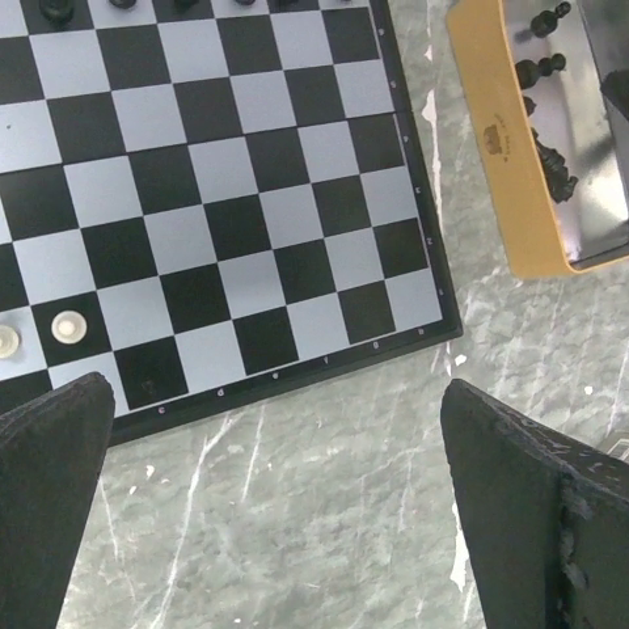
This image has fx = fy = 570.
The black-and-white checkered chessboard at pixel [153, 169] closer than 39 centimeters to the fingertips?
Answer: yes
